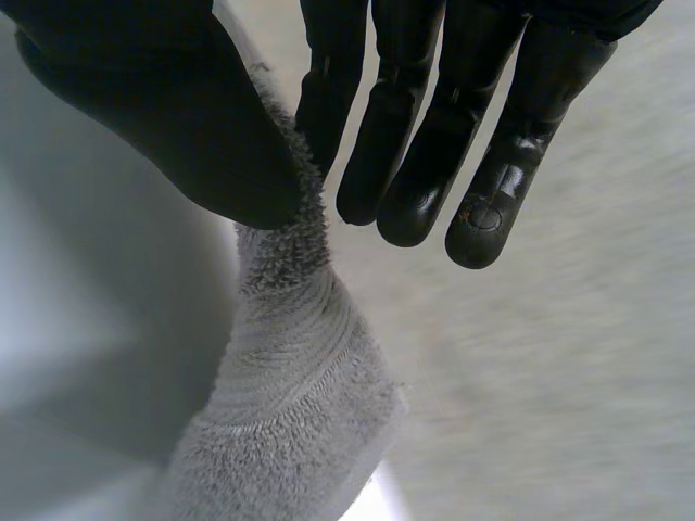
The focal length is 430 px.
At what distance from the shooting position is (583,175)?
547 mm

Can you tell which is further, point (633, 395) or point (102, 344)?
point (633, 395)

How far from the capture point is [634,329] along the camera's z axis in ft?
1.697

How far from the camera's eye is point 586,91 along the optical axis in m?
0.549

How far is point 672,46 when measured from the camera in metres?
0.520

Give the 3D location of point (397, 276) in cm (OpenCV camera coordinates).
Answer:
(7.9, 2.8, 62.4)

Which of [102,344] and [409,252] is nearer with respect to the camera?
[102,344]

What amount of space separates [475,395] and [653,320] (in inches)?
9.23

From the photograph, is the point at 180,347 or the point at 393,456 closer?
the point at 180,347

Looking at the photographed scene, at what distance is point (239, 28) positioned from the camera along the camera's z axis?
74.7cm

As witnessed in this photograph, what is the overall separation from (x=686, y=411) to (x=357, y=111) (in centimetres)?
57.7

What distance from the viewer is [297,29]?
27.82 inches

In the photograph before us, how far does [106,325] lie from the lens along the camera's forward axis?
1.080ft

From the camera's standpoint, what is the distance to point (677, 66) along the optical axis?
1.697ft

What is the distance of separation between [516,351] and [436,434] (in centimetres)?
16.1

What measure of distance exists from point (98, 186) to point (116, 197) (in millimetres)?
18

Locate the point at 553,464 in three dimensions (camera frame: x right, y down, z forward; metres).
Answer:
(0.267, 0.264, 0.540)

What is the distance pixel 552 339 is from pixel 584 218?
6.30 inches

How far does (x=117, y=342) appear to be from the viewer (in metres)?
0.332

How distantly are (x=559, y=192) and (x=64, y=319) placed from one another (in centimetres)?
55.8

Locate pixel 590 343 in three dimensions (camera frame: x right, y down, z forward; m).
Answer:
(0.310, 0.109, 0.533)
